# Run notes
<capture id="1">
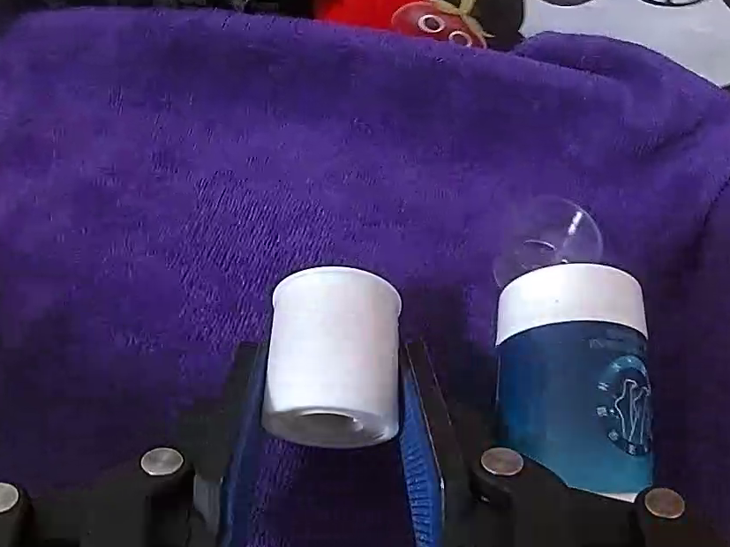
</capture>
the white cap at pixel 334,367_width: 0.027 metres.
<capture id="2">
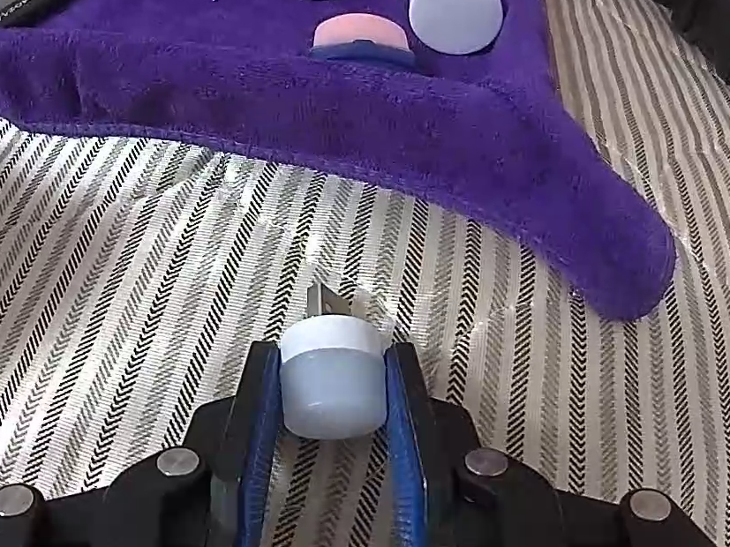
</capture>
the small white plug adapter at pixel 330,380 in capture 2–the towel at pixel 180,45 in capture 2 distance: 0.104 metres.
